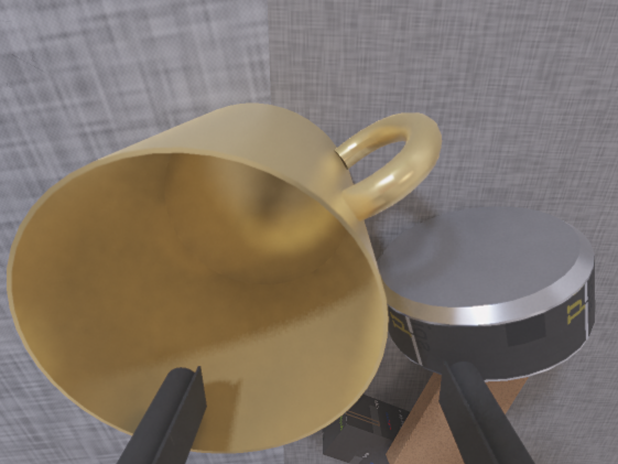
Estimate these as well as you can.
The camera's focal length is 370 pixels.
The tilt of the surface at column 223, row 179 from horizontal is 0°.
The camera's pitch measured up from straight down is 24°.
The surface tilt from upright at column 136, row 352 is 0°.
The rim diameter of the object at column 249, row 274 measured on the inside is 9 cm.
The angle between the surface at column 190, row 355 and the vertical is 0°.
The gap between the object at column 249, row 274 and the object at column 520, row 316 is 1 cm.
